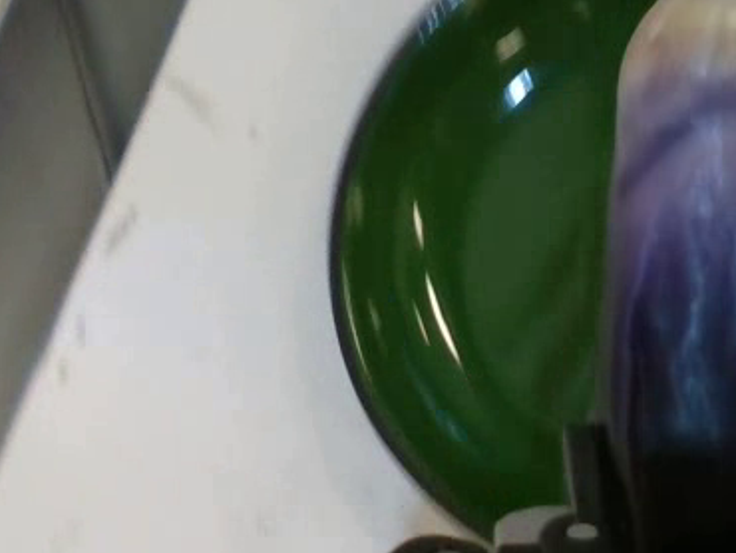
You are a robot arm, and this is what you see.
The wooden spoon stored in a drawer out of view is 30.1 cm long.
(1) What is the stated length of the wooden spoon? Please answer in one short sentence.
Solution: The wooden spoon is 30.1 cm long.
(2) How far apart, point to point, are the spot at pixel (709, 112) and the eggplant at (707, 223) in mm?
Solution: 14 millimetres or so.
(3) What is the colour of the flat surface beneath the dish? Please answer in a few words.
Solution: Predominantly white.
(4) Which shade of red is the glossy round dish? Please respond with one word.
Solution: Green.
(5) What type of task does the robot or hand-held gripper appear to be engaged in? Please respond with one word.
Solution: Manipulation.
